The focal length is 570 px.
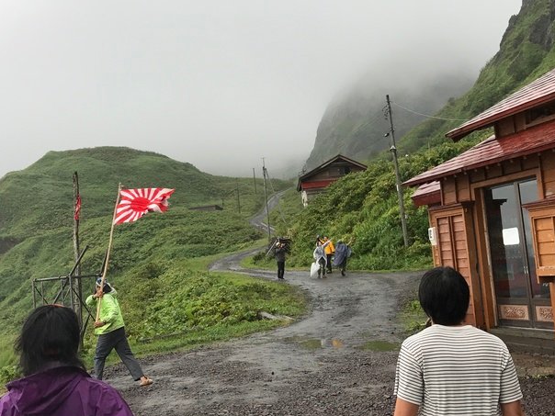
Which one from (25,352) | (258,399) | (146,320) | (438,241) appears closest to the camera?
(25,352)

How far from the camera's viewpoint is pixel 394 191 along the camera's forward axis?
1361 inches

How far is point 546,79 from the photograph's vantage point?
12.2m

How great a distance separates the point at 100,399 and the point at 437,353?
1.60 meters

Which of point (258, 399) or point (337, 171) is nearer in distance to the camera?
point (258, 399)

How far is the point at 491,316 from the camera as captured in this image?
12042 mm

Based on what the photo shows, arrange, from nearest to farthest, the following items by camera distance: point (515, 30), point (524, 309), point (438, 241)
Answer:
point (524, 309) < point (438, 241) < point (515, 30)

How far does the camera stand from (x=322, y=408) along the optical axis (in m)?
8.15

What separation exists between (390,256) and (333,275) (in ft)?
10.5

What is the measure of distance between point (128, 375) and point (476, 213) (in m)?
8.14

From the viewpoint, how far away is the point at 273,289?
23430mm

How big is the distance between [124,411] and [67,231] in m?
65.6

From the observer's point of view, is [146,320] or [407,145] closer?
[146,320]

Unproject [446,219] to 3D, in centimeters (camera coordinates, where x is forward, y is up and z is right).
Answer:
(1301, -24, 376)

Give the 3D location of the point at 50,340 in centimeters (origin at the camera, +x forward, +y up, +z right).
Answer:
(262, -61, -105)

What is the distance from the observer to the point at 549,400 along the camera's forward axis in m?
7.48

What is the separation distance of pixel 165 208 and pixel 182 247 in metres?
34.2

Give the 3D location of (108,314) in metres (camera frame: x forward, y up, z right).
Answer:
(10.01, -1.88, -2.98)

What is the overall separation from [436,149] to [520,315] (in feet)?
93.2

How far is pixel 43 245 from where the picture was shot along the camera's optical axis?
199 feet

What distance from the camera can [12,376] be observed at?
14.1 meters

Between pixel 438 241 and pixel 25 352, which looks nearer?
pixel 25 352

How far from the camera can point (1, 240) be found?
6389cm
